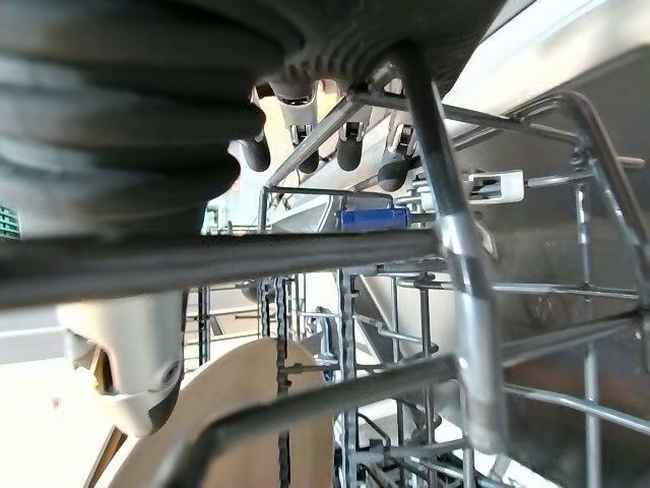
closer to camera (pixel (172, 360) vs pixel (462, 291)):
Pixel (462, 291)
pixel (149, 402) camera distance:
0.107 metres
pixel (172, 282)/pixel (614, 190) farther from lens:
Pixel (614, 190)
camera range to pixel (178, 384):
0.114 metres
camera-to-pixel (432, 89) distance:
0.058 metres
